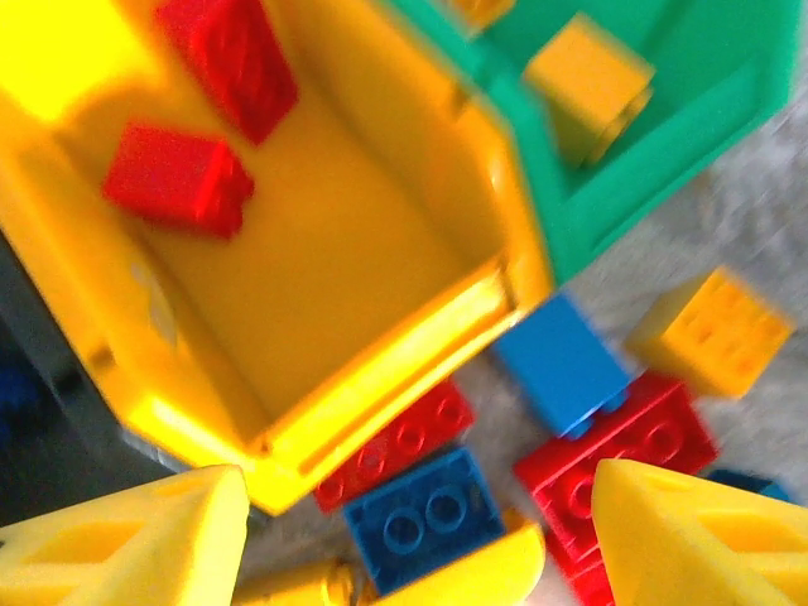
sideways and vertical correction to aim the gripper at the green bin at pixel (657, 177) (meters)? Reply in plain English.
Centering the claw on the green bin at pixel (657, 177) means moving it 0.085 metres to the right and 0.037 metres up.

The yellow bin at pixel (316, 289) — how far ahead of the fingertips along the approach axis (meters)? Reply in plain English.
Only counting the approach direction, the yellow bin at pixel (316, 289) is forward of the fingertip plane by 0.115 metres.

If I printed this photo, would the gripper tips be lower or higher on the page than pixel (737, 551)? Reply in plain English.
The gripper tips are higher in the photo.

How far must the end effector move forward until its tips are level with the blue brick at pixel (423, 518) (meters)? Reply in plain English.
The forward offset of the blue brick at pixel (423, 518) from the gripper's fingertips along the gripper's axis is 0.053 metres.

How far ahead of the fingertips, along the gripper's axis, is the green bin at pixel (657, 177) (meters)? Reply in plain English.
The axial distance from the jaws to the green bin at pixel (657, 177) is 0.109 metres.

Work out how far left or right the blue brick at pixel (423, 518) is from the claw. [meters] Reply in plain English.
Centering the tool tip on the blue brick at pixel (423, 518) calls for a sideways translation of 0.003 metres to the right.

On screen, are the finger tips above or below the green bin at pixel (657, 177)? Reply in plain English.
In the image, the finger tips are below the green bin at pixel (657, 177).

